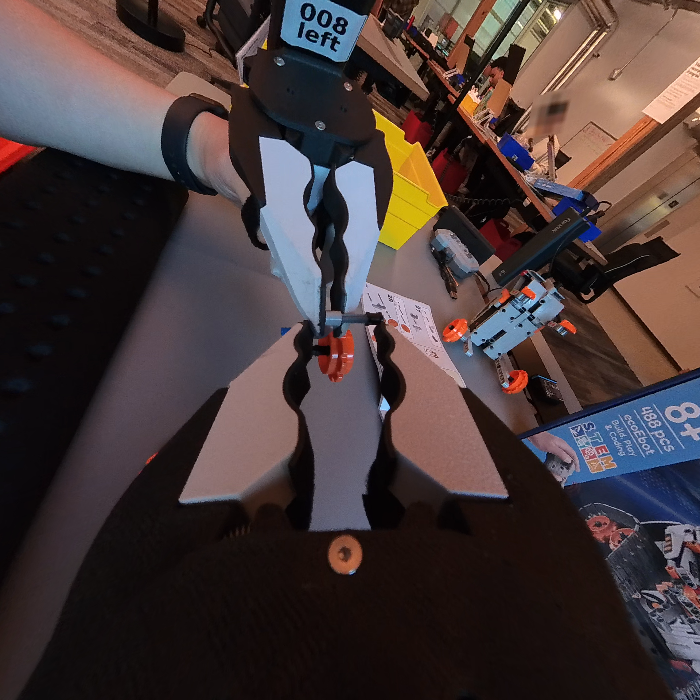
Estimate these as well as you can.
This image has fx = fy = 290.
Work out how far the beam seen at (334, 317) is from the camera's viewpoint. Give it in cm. About 13.8 centimeters
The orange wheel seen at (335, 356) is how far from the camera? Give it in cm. About 14.1 centimeters
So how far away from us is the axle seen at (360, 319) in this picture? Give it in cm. About 14.2 centimeters
